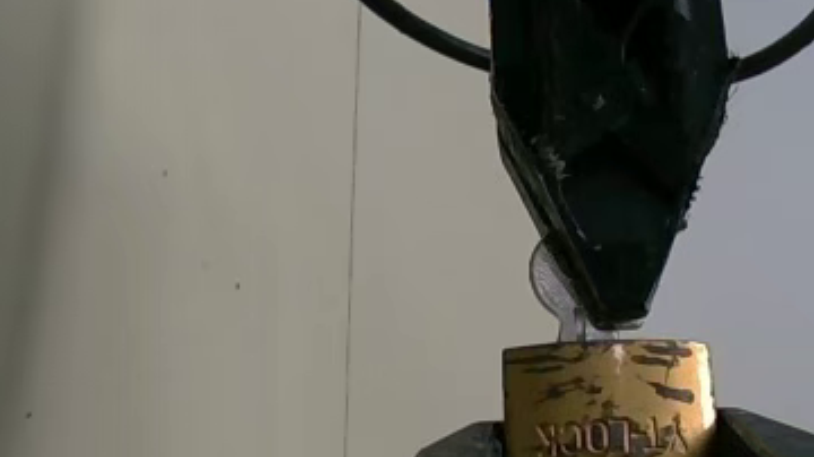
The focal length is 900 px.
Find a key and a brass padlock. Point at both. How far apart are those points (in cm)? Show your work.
Key: pixel (548, 283), depth ≈ 10.7 cm
Brass padlock: pixel (609, 444), depth ≈ 9.5 cm
Difference across the image ≈ 1.9 cm
Depth difference = 10.7 − 9.5 = 1.2 cm
Total distance = √(difference across the image² + depth difference²) = √(1.9² + 1.2²) = 2.2 cm
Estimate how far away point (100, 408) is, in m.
0.243
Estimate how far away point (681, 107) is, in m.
0.093
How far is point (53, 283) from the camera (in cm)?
23.8
